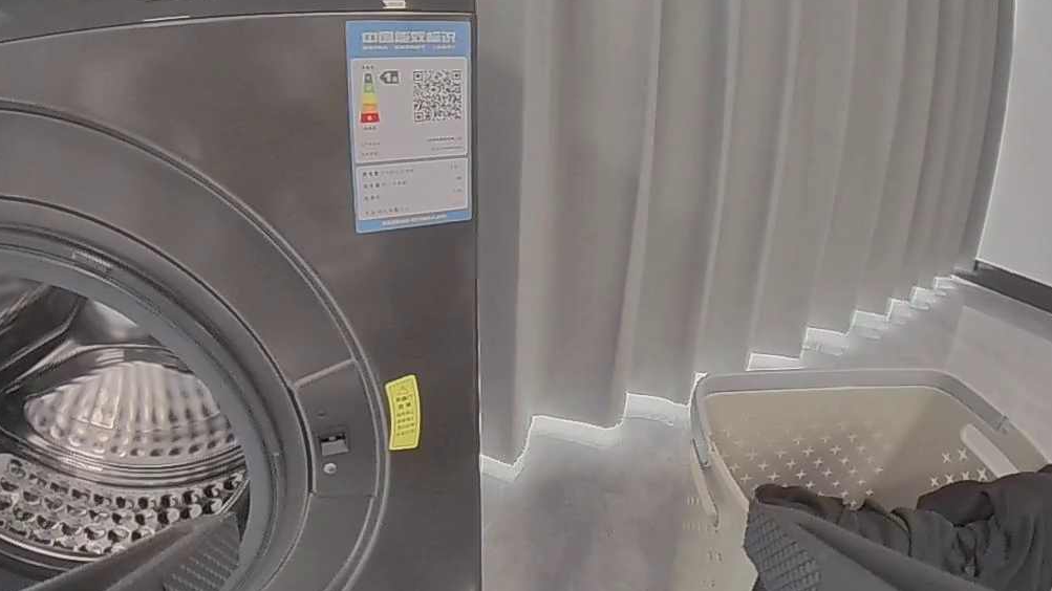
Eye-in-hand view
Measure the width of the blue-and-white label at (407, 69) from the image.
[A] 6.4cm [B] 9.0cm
A
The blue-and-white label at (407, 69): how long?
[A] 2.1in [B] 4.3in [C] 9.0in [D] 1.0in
B
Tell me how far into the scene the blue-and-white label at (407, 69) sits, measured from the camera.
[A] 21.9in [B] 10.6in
B
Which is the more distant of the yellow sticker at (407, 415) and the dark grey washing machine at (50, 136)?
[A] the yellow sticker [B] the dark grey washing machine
A
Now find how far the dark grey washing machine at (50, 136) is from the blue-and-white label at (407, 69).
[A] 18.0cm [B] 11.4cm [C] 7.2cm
A
